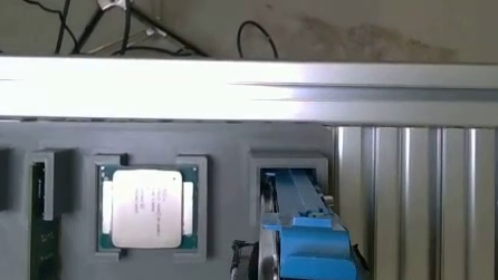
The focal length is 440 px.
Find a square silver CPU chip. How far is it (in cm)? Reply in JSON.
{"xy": [146, 196], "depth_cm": 23.3}
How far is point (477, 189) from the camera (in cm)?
26.0
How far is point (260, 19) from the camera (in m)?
1.101
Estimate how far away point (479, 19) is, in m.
1.117
